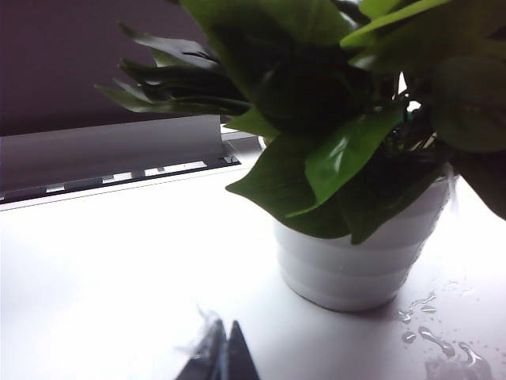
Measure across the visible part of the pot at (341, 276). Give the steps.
True span: about 12.4 cm
Edges: (282, 274), (427, 237)
Span in pixels = sqrt((427 - 282)^2 + (274 - 237)^2) = 150 px
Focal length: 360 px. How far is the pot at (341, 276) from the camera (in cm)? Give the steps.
Depth = focal length * true span / span in pixels = 360 * 12.4 / 150 = 29.8 cm
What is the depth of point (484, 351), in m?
0.276
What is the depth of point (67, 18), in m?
0.483
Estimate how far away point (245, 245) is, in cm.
38.9
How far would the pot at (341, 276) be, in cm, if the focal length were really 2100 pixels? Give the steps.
Depth = focal length * true span / span in pixels = 2100 * 12.4 / 150 = 173.6 cm
